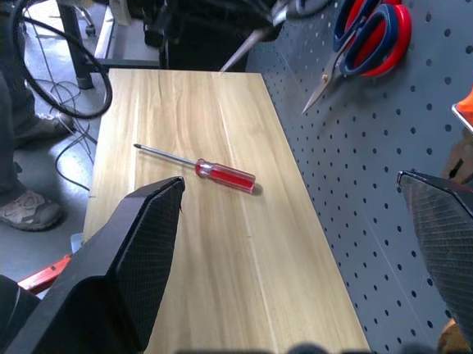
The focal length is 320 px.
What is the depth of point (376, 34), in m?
0.27
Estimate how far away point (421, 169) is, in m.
0.25
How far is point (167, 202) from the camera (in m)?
0.09
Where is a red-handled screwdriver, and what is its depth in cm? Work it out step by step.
Position in the image: (243, 181)
Edges: (135, 146), (253, 184)
Span in pixels = √((253 − 135)² + (184 − 146)²) = 124 px
Physical span ≈ 17.7 cm
Depth = focal length × physical span ÷ span in pixels = 320 × 17.7 ÷ 124 = 45.7 cm
